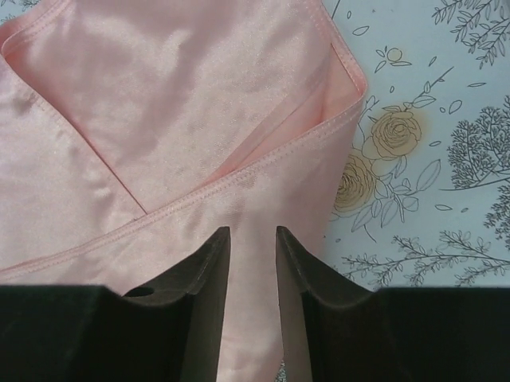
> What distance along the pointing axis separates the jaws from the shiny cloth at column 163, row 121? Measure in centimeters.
8.6 centimeters.
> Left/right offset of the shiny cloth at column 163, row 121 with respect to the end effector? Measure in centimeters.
5.9 centimeters left.
